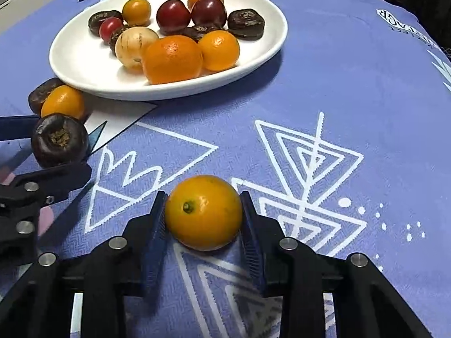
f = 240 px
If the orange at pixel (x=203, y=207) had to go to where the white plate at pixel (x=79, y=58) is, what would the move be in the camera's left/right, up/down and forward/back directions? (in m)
0.14 m left, 0.11 m up, 0.13 m forward.
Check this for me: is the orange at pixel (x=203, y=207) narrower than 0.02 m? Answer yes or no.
No.
